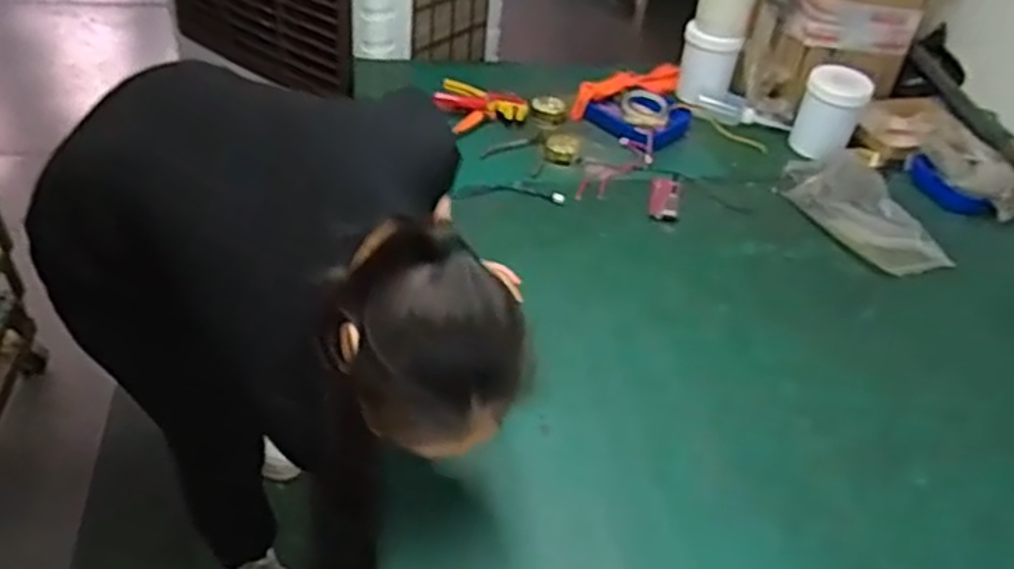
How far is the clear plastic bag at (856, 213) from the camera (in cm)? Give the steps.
Opposite edges: (794, 159), (929, 270)
Physical span ≈ 28.6 cm
Span in the image = √((929 − 794)² + (270 − 159)²) = 175 px
Focal length ≈ 840 px
Distance = focal length × physical span ÷ span in the image = 840 × 28.6 ÷ 175 = 137.3 cm
